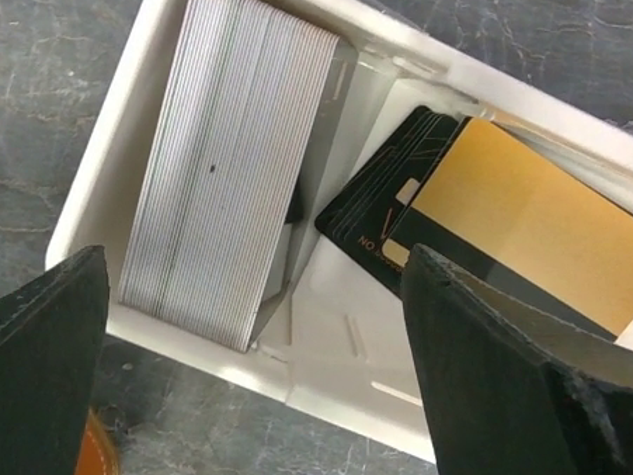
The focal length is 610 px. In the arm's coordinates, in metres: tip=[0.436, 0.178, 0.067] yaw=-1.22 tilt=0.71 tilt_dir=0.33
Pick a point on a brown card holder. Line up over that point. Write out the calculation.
Brown card holder: at (96, 474)
Where the gripper would land: (254, 253)
Error right in the image ≈ -0.056 m
Error up in the image ≈ -0.095 m
Image right, in the arm's axes = (cos(yaw), sin(yaw)) = (cos(-1.22), sin(-1.22)) = (0.344, -0.939)
Image up, in the arm's axes = (-sin(yaw), cos(yaw)) = (0.939, 0.344)
Move = error right · image right + error up · image up = -0.056 · (0.344, -0.939) + (-0.095) · (0.939, 0.344) = (-0.108, 0.020) m
Goal = tip + move = (0.436, 0.178) + (-0.108, 0.020) = (0.328, 0.198) m
Distance to move = √((-0.108)² + 0.020²) = 0.110 m
Already lined up (within 0.02 m)? 0.110 ≥ 0.02, so no
